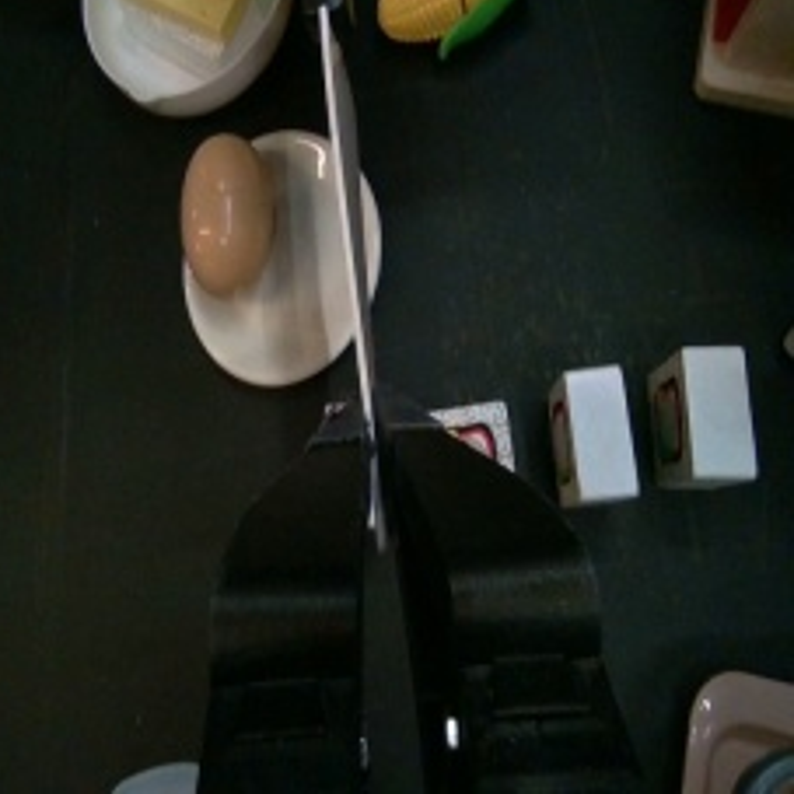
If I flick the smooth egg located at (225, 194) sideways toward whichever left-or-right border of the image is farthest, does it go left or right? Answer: right
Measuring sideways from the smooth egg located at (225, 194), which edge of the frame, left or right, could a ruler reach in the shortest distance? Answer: left
